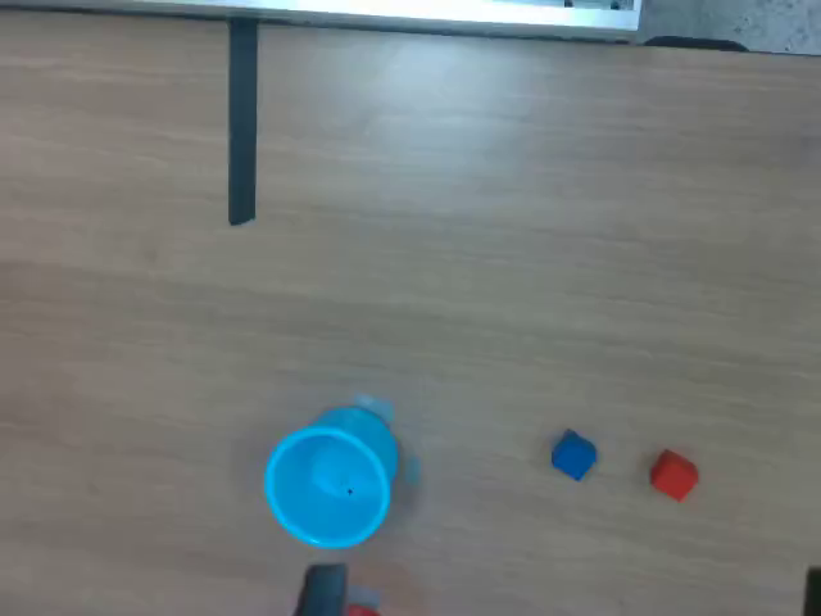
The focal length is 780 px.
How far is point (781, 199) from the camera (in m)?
0.56
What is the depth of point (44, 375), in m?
0.71
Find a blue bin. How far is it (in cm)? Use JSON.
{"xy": [330, 483], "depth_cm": 67.7}
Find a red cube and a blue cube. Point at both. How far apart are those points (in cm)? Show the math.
Red cube: pixel (674, 474), depth ≈ 59.5 cm
Blue cube: pixel (574, 454), depth ≈ 60.7 cm
Gap across the image ≈ 7.3 cm
Depth gap = 60.7 − 59.5 = 1.2 cm
Distance = √(gap across the image² + depth gap²) = √(7.3² + 1.2²) = 7.4 cm
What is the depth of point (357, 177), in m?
0.62
